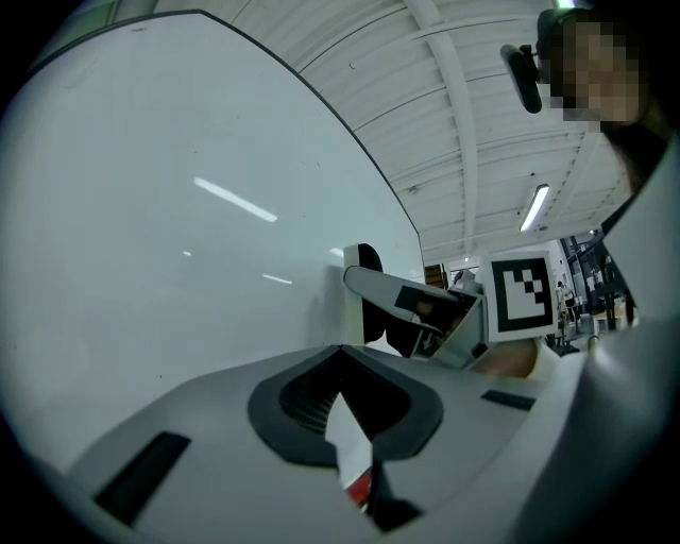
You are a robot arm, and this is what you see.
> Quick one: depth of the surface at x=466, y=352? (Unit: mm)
96 mm
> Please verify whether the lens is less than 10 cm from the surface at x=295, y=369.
Yep
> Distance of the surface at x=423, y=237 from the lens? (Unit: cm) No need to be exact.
286 cm
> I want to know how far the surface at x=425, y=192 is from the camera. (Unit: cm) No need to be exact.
186 cm
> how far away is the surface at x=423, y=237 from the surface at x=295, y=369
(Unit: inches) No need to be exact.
130 in
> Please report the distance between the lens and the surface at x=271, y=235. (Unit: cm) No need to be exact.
14 cm
